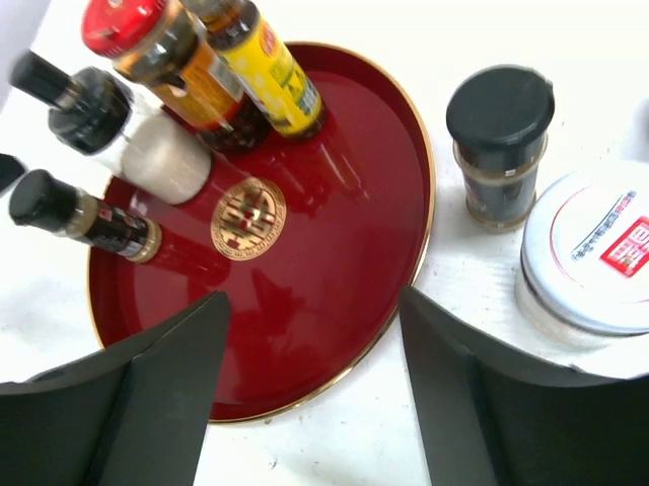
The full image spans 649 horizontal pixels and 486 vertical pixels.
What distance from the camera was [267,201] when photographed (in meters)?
0.318

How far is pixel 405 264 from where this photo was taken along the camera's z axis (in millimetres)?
256

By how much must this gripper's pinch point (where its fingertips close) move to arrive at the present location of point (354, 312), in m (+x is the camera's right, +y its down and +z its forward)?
(0.023, 0.024, 0.112)

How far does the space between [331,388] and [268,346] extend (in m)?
0.053

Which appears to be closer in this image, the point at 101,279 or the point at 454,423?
the point at 454,423

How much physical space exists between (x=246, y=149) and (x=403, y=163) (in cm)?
13.3

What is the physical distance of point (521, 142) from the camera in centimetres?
15.3

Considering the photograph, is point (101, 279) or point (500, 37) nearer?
point (500, 37)

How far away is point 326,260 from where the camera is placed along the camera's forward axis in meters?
0.281

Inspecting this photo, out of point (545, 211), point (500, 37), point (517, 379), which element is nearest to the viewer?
point (517, 379)

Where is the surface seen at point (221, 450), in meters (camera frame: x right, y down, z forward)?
(-0.072, 0.141, 0.274)

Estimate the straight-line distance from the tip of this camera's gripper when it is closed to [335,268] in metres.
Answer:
0.128

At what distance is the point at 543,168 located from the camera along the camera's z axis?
0.806 ft

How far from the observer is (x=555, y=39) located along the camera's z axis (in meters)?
0.269

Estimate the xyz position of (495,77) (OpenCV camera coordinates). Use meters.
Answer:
(0.070, -0.070, 0.163)

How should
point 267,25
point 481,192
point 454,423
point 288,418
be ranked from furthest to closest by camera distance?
point 288,418 > point 267,25 > point 481,192 > point 454,423

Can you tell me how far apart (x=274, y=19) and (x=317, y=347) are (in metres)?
0.318

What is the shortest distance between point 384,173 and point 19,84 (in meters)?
0.237

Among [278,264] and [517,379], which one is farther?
[278,264]

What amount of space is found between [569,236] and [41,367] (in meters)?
0.437

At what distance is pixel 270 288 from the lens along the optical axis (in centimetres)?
29.2

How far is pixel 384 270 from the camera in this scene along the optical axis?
0.262 m

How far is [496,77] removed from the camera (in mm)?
163

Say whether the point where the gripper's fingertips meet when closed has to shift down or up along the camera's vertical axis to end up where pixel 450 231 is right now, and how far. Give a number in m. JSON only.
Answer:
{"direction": "up", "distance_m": 0.029}

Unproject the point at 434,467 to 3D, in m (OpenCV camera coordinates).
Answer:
(0.028, 0.057, 0.102)

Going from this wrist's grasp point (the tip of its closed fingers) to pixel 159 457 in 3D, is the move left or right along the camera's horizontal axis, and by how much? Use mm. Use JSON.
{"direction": "left", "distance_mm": 32}

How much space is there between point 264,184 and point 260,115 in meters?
0.055
